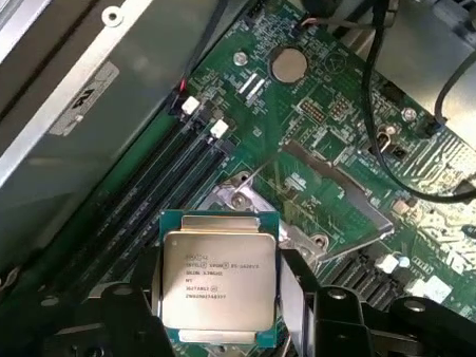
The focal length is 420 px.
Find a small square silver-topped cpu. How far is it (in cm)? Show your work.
Location: (217, 261)
Edges: (219, 217), (219, 331)
Size in pixels = 331 - 217 = 114 px
True size ≈ 3.8 cm
Distance = focal length · true size / size in pixels = 420 · 3.8 / 114 = 14.0 cm
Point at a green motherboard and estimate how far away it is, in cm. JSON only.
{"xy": [311, 113], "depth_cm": 24.3}
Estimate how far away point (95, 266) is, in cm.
24.9
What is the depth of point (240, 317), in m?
0.137
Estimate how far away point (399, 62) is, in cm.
25.3
